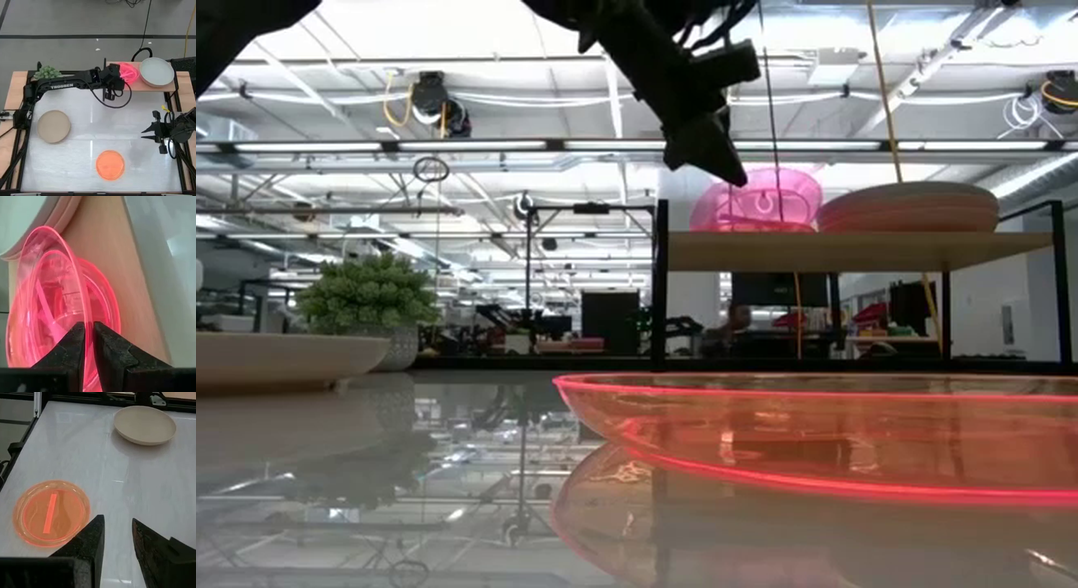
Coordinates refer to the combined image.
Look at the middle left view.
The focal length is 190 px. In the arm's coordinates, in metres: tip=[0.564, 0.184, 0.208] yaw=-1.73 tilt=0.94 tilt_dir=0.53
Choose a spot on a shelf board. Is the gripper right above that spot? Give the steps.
Shelf board: pixel (118, 264)
Spot straight below the gripper: (176, 348)
Offset right in the picture ≈ -0.001 m
Offset up in the picture ≈ 0.065 m
Picture right, in the arm's axes = (cos(yaw), sin(yaw)) = (cos(-1.73), sin(-1.73)) = (-0.159, -0.987)
Picture up, in the arm's axes = (-sin(yaw), cos(yaw)) = (0.987, -0.159)
Move = offset right * picture right + offset up * picture up = -0.001 * (-0.159, -0.987) + 0.065 * (0.987, -0.159) = (0.064, -0.009) m
New position = tip + move = (0.564, 0.184) + (0.064, -0.009) = (0.628, 0.175) m
Distance to move = sqrt(0.064^2 + (-0.009)^2) = 0.065 m
Lined up (within 0.02 m)? 0.065 >= 0.02, so no
